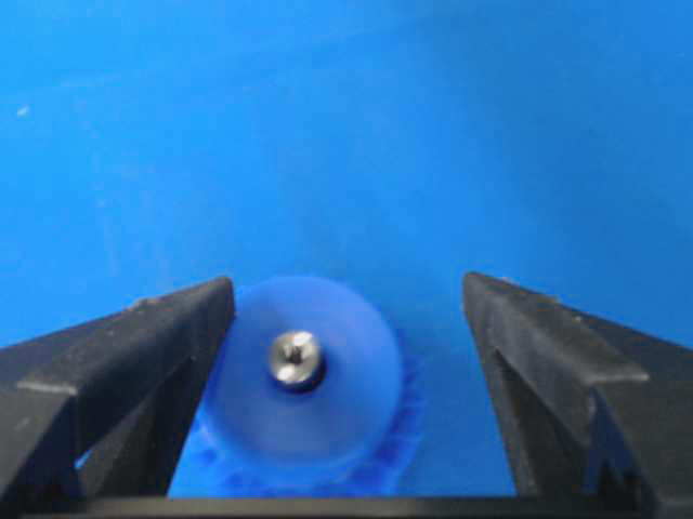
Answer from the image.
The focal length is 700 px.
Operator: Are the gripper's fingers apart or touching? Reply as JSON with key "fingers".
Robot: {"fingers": "apart"}
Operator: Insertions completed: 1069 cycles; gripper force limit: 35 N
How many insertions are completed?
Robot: 1069 insertion cycles have been completed.
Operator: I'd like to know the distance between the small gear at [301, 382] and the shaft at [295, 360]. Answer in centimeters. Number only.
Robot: 0.5
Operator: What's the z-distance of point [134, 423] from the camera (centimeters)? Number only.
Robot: 12.5
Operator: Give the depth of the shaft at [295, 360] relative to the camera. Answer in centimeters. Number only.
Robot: 15.6
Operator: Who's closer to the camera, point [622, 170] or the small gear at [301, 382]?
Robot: small gear at [301, 382]
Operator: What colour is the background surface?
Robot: The background surface is bright blue.
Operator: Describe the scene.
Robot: Two dark gripper fingers reach in from the lower left and lower right over a blue surface. Near the left finger is a round blue part with a toothed edge and a shiny metal peg at its centre. The rest of the view is mostly empty.
